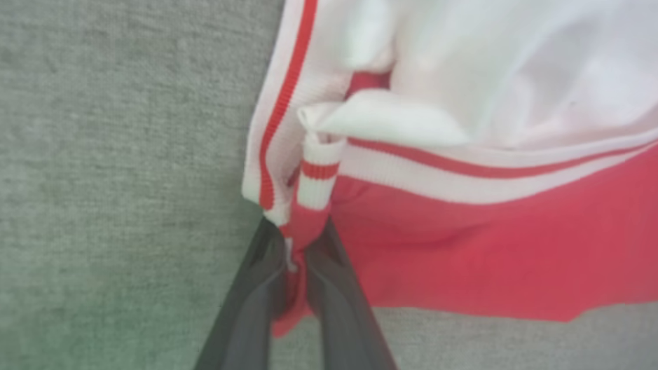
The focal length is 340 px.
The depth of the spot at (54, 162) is 74 mm.
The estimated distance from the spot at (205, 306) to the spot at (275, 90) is 61 mm.
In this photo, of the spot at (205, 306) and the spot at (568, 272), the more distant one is the spot at (568, 272).
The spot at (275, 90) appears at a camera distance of 84 mm.
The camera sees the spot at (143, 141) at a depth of 79 mm.
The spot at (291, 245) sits 86 mm from the camera.
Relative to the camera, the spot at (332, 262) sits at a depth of 78 mm.
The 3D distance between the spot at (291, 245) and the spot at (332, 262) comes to 13 mm.
